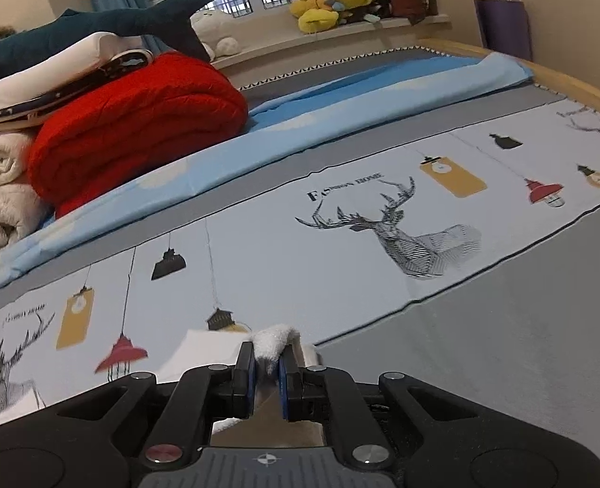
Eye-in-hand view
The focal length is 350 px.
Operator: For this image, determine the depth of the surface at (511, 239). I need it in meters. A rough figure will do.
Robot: Seen from the camera, the surface at (511, 239) lies at a depth of 0.36 m.
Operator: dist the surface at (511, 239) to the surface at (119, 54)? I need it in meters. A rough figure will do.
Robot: Straight-line distance, the surface at (511, 239) to the surface at (119, 54): 0.92 m.
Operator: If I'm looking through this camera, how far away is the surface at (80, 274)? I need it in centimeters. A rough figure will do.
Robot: The camera sees the surface at (80, 274) at a depth of 53 cm.
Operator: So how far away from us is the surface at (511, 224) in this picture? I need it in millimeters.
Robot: From the viewpoint of this photo, the surface at (511, 224) is 381 mm away.
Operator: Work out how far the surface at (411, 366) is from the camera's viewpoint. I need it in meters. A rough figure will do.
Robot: The z-distance from the camera to the surface at (411, 366) is 0.28 m.
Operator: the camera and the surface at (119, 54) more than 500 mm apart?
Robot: yes
